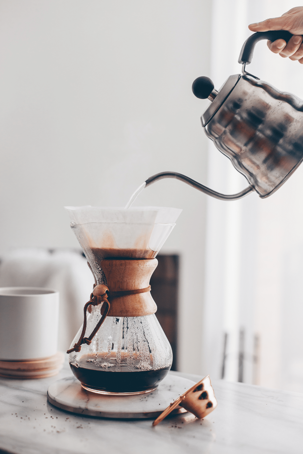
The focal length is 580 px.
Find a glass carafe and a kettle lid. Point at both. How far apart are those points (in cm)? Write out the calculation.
Glass carafe: pixel (127, 298), depth: about 70.7 cm
Kettle lid: pixel (220, 98), depth: about 73.4 cm
Difference in the image plane: about 27.7 cm
Depth difference = 73.4 - 70.7 = 2.7 cm
Total distance = sqrt(difference in the image plane^2 + depth difference^2) = sqrt(27.7^2 + 2.7^2) = 27.8 cm
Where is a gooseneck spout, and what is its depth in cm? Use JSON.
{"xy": [198, 186], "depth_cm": 74.2}
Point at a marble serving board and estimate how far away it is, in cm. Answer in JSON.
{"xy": [118, 404], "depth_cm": 67.3}
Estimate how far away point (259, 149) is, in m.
0.725
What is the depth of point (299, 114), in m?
0.718
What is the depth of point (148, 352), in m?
0.707
